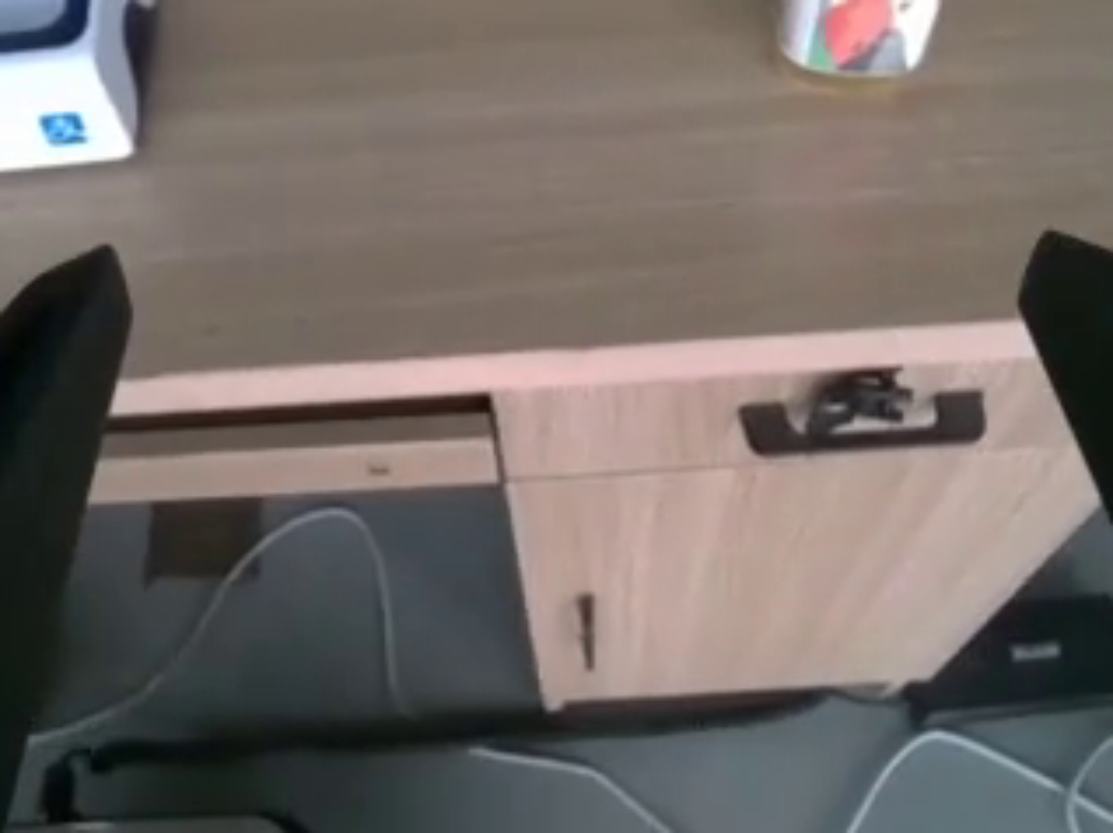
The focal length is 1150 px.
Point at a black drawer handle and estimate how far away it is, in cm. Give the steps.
Position in the image: (859, 411)
Edges: (740, 421), (981, 403)
Size in the image = √((981 - 740)² + (421 - 403)²) = 242 px
Actual size ≈ 10.3 cm
Distance = focal length · actual size / size in the image = 1150 · 10.3 / 242 = 48.9 cm
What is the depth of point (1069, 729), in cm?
103.3
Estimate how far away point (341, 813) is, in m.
1.016
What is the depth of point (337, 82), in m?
0.511
